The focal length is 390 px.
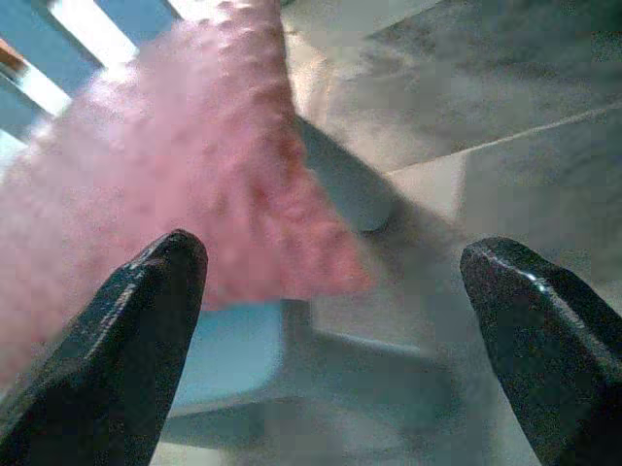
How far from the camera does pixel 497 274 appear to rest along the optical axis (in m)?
0.09

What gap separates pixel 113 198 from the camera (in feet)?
0.66

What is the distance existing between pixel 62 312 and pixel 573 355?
0.769 feet

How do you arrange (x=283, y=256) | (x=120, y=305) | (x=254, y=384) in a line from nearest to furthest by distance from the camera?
(x=120, y=305) < (x=283, y=256) < (x=254, y=384)

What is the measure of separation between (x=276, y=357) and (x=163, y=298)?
17.3 cm

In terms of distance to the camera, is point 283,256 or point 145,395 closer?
point 145,395

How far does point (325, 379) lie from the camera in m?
0.28

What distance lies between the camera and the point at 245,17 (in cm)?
25.3

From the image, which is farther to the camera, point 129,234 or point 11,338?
point 11,338

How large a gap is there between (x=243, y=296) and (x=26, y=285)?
133 mm

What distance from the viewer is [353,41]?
2.615 feet

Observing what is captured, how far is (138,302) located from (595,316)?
0.08m

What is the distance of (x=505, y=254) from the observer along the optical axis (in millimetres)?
87

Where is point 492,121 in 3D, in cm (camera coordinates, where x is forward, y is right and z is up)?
(57.3, 26.1, 14.7)

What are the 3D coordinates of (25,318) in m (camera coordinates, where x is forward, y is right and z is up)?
(0.223, -0.164, -0.055)

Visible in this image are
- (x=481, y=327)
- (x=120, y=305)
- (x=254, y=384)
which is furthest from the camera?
(x=254, y=384)

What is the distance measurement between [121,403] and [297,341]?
199mm

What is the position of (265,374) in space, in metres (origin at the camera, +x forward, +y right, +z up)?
(0.228, -0.027, -0.088)

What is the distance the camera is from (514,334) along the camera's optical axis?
0.262ft

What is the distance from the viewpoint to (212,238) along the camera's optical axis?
174 millimetres

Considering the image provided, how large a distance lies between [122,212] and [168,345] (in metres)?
0.14

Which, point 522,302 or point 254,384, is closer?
point 522,302

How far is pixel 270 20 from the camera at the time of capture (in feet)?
0.87
